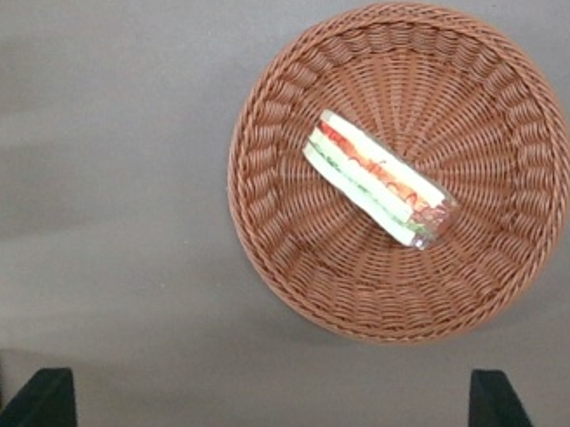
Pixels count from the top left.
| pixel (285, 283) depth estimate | 23.4 in |
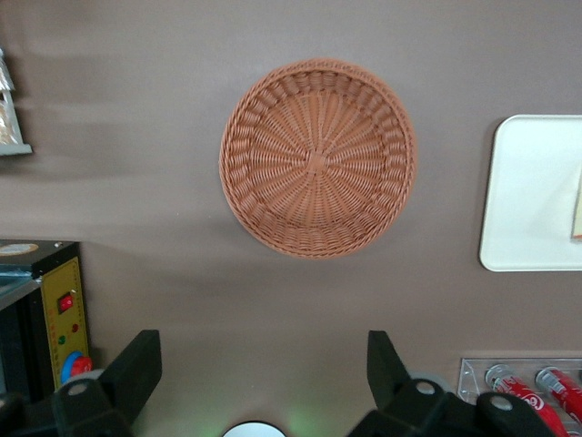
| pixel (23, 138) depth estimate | 21.9 in |
